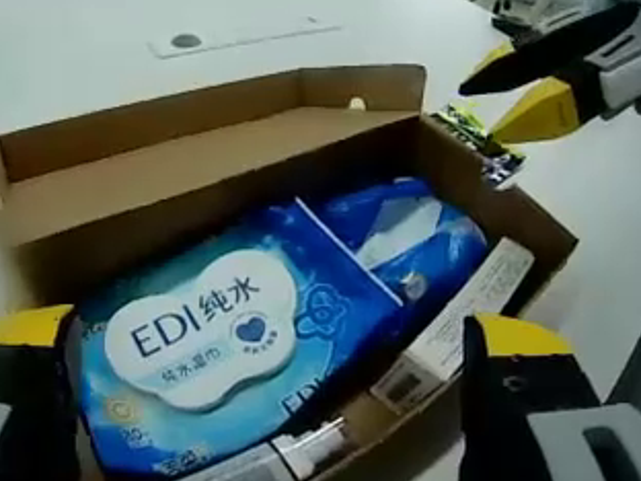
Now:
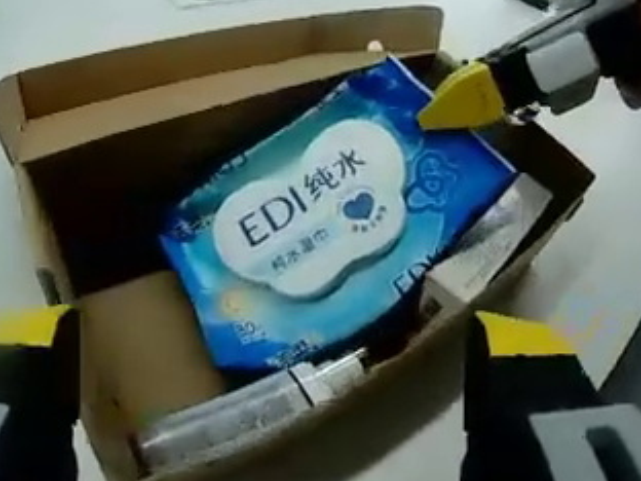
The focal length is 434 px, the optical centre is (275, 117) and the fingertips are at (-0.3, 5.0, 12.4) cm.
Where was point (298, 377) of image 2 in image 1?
[279, 448]
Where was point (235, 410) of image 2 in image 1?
out of view
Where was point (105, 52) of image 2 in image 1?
[88, 114]
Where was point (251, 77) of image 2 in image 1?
[235, 136]
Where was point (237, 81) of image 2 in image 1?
[219, 145]
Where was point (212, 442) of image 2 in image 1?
out of view
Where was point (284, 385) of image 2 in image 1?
[264, 456]
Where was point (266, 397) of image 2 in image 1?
[247, 468]
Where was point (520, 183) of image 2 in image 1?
[500, 250]
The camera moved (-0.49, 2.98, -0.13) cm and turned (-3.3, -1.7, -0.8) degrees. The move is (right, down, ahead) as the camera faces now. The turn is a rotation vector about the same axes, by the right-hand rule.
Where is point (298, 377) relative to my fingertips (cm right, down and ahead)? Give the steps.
In image 1: (279, 448)
Lens distortion: too large to triangulate
Estimated depth ≈ 17.4 cm
Right of the camera ≈ 1.1 cm
Down from the camera ≈ 11.9 cm
Offset = (right, down, depth) − fingertips = (1.1, 11.9, 17.4) − (-0.3, 5.0, 12.4) = (1.4, 6.9, 5.0) cm
Is that point where the fingertips would close? no
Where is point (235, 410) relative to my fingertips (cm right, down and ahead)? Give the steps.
In image 1: out of view, so can't triangulate
Estimated depth ≈ 15.7 cm
Right of the camera ≈ -1.8 cm
Down from the camera ≈ 12.7 cm
Offset = (right, down, depth) − fingertips = (-1.8, 12.7, 15.7) − (-0.3, 5.0, 12.4) = (-1.5, 7.7, 3.3) cm
Is that point where the fingertips would close? no
